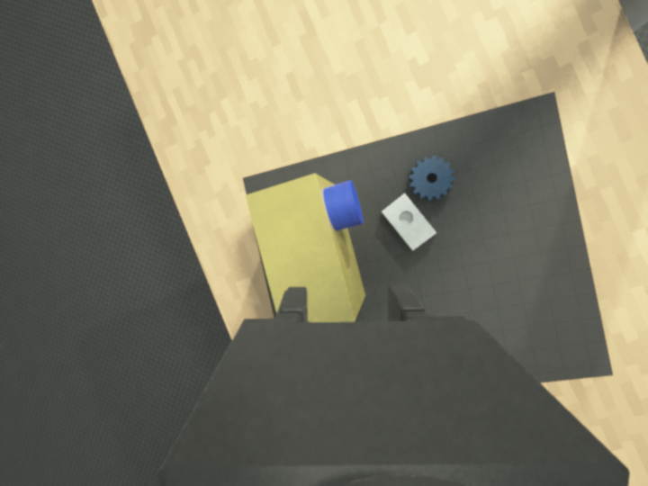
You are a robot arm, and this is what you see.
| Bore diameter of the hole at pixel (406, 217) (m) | 0.018m |
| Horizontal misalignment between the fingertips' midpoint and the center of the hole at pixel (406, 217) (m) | 0.056m |
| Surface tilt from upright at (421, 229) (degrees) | 90° |
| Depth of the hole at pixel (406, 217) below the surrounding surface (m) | 0.006m |
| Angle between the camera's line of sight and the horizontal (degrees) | 77° |
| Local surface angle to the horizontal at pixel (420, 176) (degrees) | 0° |
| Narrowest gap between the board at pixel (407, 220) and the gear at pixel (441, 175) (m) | 0.010m |
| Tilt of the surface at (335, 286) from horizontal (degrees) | 0° |
